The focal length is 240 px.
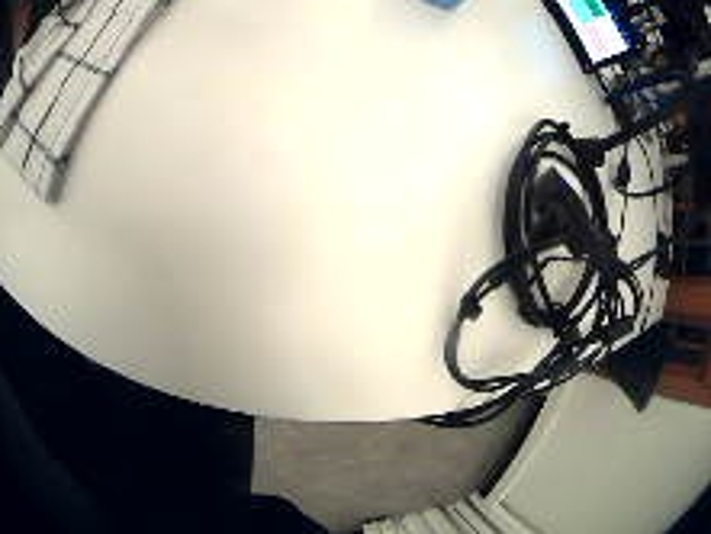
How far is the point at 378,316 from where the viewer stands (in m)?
0.145

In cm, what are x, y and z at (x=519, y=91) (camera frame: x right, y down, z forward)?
(14.0, -14.0, 14.1)

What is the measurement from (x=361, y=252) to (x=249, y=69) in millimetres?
123

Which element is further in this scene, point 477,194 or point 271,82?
point 477,194

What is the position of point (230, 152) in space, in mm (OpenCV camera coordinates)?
(-66, -56, 107)

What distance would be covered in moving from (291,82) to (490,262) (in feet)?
0.570

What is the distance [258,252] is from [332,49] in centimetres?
12.7

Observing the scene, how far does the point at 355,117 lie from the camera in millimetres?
118

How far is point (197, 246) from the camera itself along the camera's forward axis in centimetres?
11.4

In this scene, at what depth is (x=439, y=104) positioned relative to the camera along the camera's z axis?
0.127m

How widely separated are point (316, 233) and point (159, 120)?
0.364ft

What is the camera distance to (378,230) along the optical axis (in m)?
0.133

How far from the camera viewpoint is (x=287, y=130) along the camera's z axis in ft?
0.367

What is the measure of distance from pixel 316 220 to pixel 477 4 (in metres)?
0.246

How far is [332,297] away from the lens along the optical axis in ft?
0.445

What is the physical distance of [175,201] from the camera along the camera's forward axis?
10.6cm

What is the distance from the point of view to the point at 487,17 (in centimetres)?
12.2

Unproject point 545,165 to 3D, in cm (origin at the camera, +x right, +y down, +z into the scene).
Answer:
(17.2, -8.3, 16.8)

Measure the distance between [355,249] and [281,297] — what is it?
0.048 meters
